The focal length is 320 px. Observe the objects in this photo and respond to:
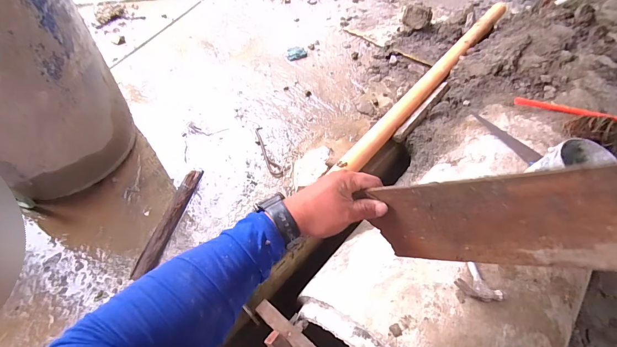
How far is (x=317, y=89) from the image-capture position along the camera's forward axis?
157.8 cm

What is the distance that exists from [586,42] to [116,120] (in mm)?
2106

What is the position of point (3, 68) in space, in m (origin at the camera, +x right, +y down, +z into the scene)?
(-0.818, -0.282, 0.846)

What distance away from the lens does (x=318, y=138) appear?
1.376 meters

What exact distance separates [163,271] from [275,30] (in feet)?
6.154

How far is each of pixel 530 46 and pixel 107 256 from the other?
194.4cm

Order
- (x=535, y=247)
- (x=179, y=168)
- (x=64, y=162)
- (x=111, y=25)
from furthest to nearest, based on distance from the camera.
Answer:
1. (x=111, y=25)
2. (x=179, y=168)
3. (x=64, y=162)
4. (x=535, y=247)

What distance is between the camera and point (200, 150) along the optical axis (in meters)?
1.350

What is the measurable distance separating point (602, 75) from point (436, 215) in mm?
1575

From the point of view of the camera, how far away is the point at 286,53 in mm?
1769

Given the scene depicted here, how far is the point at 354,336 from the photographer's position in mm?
817

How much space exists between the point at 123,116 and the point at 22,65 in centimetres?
38.4

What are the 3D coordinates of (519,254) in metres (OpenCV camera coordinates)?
(0.237, 0.091, 0.355)

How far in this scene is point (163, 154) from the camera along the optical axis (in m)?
1.339

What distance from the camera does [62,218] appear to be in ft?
3.668

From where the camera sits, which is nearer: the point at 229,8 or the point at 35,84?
the point at 35,84

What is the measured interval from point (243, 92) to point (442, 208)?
135.1 centimetres

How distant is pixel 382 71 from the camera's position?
164.8 centimetres

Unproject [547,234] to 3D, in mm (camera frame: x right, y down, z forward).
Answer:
(242, 62, 319)

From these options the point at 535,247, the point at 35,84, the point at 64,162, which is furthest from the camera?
the point at 64,162

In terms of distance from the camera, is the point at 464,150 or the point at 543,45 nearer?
the point at 464,150

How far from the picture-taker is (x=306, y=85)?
1.599 m

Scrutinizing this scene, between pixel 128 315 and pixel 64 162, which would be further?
pixel 64 162
